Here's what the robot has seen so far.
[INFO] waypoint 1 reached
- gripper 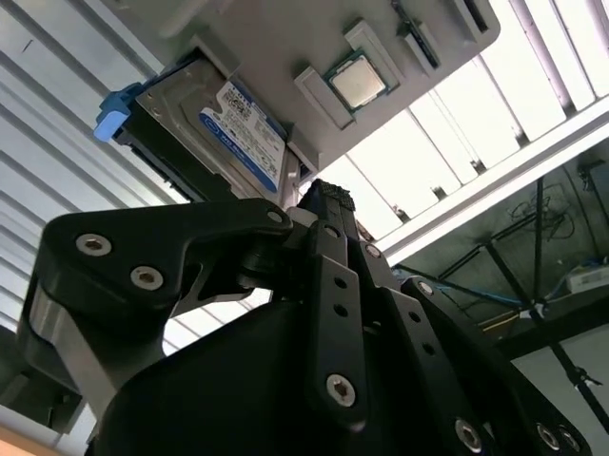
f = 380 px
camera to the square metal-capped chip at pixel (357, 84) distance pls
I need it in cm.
approximately 28.1cm
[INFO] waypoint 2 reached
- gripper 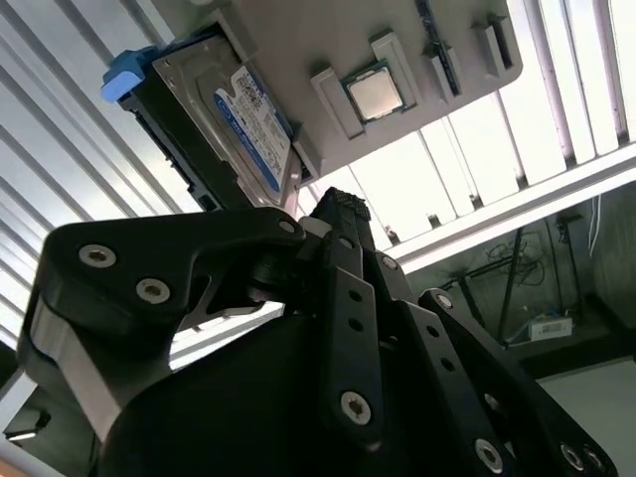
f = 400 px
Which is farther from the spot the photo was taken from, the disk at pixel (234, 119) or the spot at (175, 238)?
the disk at pixel (234, 119)
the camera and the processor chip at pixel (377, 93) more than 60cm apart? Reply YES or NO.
NO
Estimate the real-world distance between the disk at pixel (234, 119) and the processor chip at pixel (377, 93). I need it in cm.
approximately 12.9cm
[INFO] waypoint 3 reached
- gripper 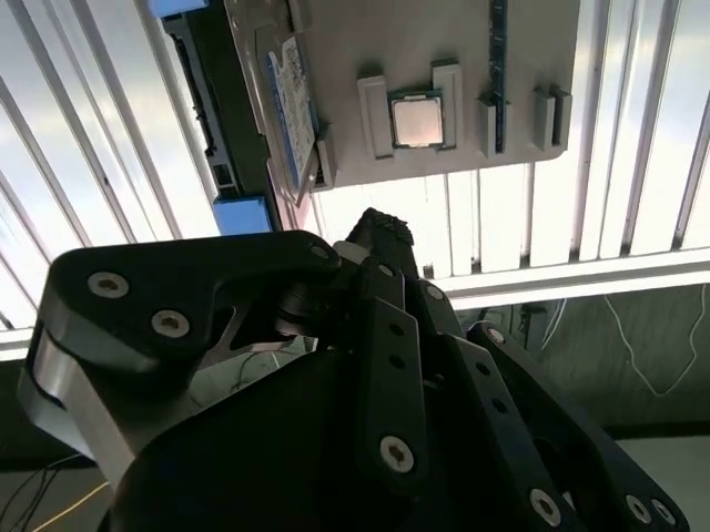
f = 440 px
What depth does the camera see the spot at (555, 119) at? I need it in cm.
approximately 27.8cm
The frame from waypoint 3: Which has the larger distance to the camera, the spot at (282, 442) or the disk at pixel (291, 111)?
the disk at pixel (291, 111)
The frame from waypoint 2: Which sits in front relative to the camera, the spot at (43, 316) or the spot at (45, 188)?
the spot at (43, 316)
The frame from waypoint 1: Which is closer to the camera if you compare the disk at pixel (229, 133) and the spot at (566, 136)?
the disk at pixel (229, 133)
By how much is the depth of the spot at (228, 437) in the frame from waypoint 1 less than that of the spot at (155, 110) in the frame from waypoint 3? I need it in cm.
25.1cm
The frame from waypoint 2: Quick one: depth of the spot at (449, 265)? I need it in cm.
approximately 139.7cm
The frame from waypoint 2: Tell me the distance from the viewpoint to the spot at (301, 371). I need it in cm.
approximately 7.5cm
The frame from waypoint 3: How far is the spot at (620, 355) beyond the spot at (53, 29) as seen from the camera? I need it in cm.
approximately 122.8cm
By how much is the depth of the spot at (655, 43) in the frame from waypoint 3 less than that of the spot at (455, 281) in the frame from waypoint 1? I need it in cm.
117.7cm
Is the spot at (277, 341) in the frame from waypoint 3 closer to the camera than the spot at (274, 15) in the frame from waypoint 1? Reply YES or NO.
YES
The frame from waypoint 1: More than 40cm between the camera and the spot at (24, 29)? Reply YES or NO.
NO
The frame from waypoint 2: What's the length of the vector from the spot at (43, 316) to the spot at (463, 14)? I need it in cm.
approximately 29.3cm
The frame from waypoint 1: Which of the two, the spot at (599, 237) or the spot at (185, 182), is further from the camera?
the spot at (599, 237)
